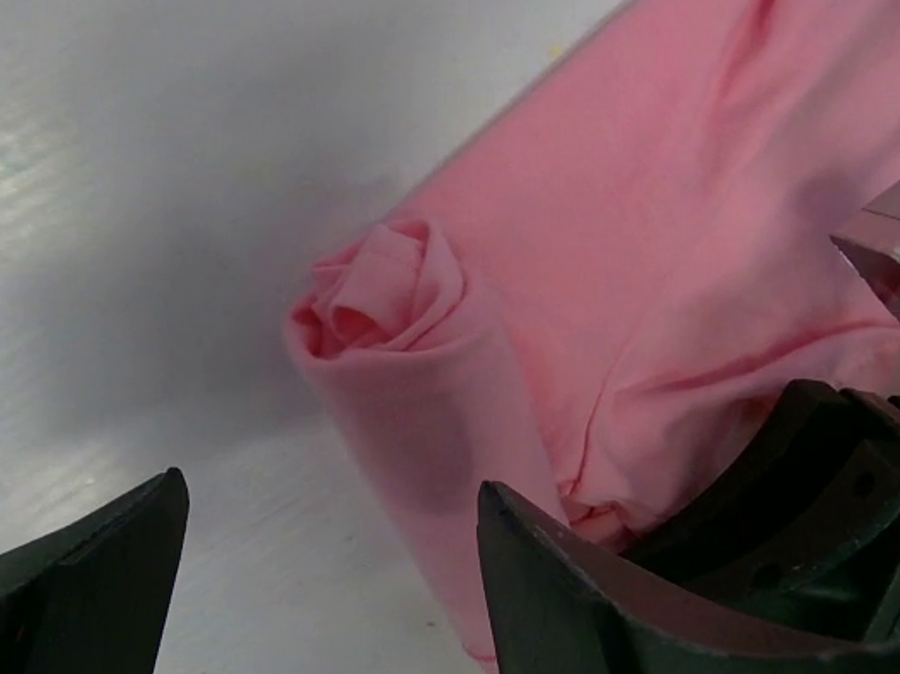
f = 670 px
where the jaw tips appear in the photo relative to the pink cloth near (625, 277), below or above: below
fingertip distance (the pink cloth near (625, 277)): 12.7 cm
